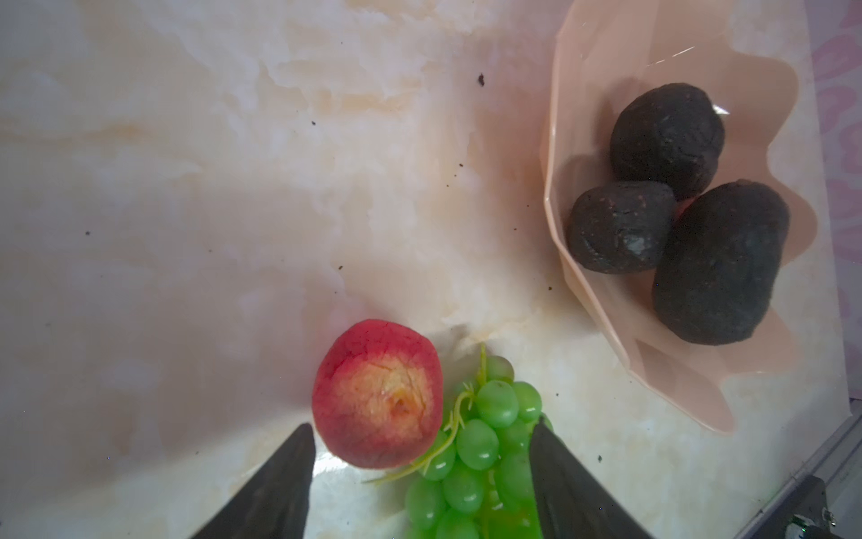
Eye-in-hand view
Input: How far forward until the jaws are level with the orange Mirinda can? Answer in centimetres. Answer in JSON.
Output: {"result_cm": null}
Input: Where does the loose red fruit at (377, 394) sit laterally compared with the fingertips? Answer in centimetres. Answer in JSON. Count right as positive.
Output: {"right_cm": -1.4}
